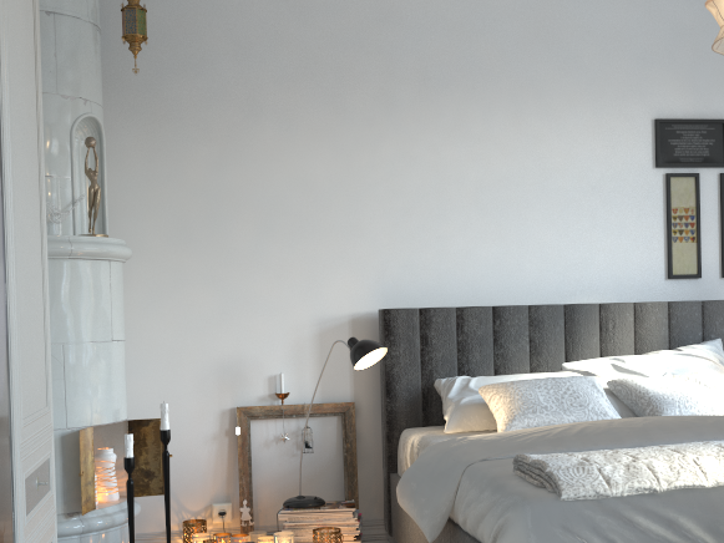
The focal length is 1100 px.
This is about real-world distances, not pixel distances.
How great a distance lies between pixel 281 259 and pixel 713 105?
221cm

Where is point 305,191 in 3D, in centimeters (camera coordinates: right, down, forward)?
(-25, -36, 501)

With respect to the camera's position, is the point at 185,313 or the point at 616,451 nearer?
the point at 616,451

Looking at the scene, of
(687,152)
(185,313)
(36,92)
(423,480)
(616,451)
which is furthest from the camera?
(687,152)

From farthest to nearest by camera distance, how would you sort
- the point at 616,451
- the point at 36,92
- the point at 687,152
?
the point at 687,152
the point at 616,451
the point at 36,92

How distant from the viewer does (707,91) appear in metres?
5.30

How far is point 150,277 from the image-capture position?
16.1ft

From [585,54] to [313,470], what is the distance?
232 centimetres

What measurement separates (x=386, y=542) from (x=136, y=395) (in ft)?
4.22

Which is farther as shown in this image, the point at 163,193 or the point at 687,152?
the point at 687,152

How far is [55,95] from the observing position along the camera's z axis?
421 centimetres

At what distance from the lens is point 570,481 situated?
2.91 metres

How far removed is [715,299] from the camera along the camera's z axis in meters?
5.27

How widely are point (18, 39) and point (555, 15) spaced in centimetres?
339

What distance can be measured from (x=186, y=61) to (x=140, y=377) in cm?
141

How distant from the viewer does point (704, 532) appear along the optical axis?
2902mm

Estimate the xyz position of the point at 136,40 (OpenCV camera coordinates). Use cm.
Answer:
(-91, -94, 460)

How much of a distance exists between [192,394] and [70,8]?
169 cm

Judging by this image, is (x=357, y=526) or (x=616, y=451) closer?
(x=616, y=451)

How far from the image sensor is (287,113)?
501 centimetres

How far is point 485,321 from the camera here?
4937mm

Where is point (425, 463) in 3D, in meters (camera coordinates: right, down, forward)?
(0.23, 0.69, 3.92)

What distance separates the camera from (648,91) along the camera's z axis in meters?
5.26
